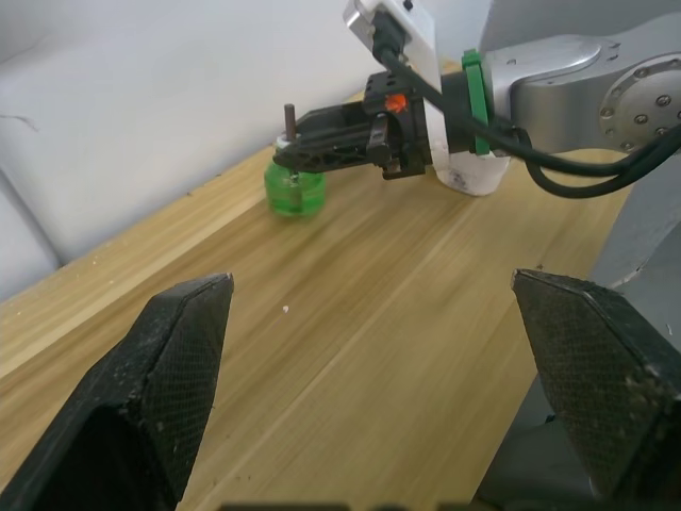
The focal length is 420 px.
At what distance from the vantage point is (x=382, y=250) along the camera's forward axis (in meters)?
0.311

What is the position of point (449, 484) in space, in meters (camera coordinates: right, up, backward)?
(0.054, -0.111, -0.201)

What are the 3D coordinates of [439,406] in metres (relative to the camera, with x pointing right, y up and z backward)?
(0.056, -0.083, -0.228)

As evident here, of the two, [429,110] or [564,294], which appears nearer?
[564,294]

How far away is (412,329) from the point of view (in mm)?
263

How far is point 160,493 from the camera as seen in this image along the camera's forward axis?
67 millimetres

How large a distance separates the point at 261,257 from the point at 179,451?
0.241m

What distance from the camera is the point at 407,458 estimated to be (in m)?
0.210

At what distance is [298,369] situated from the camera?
0.245 meters

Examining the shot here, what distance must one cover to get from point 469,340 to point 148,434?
0.738 feet

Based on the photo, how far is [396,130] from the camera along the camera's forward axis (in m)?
0.251

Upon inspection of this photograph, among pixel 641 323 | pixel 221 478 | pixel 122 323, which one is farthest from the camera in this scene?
pixel 122 323

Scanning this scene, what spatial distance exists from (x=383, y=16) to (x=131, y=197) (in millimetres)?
237

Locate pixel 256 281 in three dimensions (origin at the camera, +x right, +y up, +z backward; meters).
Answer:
(-0.055, -0.020, -0.291)

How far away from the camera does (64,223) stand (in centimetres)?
29.8

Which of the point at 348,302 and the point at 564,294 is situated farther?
the point at 348,302

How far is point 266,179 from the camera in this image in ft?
1.085

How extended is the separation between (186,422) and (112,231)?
30.5 cm

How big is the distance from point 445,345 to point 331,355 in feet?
0.225

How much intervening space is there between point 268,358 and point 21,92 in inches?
8.04

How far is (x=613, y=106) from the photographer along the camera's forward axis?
21.0 cm

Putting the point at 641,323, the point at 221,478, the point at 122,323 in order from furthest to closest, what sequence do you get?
the point at 122,323 → the point at 221,478 → the point at 641,323

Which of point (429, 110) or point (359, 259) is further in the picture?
point (359, 259)
